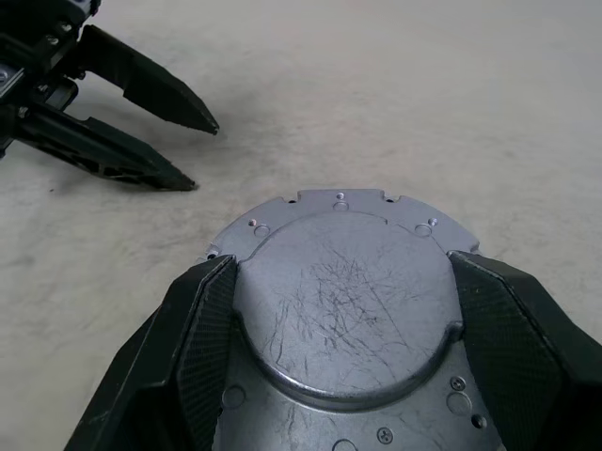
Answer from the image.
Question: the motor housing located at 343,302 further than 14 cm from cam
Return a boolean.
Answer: False

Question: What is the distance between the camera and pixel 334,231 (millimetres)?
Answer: 109 mm

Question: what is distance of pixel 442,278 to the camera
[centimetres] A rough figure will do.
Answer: 10 cm

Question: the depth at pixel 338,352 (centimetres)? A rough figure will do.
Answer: 8 cm

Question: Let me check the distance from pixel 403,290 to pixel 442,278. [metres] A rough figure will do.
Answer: 0.01 m

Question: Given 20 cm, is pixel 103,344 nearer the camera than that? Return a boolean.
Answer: True

